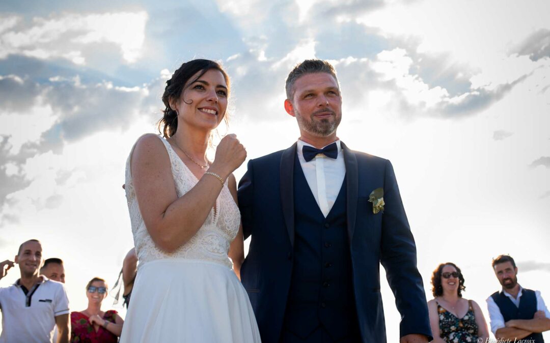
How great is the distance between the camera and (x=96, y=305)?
788 cm

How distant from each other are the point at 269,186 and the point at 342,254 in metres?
0.66

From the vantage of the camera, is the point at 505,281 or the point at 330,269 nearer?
the point at 330,269

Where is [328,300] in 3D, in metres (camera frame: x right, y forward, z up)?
(0.30, 3.15, -0.74)

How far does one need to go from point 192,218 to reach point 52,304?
5493mm

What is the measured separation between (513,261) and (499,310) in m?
0.82

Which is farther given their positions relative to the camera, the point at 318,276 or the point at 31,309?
the point at 31,309

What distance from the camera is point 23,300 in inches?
282

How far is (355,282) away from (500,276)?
579 centimetres

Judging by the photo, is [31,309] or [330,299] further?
[31,309]

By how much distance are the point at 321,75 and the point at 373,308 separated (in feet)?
5.24

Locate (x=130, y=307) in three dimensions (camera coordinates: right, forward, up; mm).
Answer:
(-699, 2670, -658)

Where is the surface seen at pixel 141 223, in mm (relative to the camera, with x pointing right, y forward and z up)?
(-689, 2855, -269)

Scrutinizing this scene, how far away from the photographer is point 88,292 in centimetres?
785

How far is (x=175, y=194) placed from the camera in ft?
8.99

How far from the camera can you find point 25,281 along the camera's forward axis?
23.9 feet

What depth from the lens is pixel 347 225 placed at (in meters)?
3.30

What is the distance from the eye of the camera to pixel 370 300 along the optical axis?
10.6 feet

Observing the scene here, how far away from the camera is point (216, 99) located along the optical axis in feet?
10.8

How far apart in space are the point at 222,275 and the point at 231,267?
192mm

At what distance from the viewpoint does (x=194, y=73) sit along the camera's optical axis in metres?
3.35
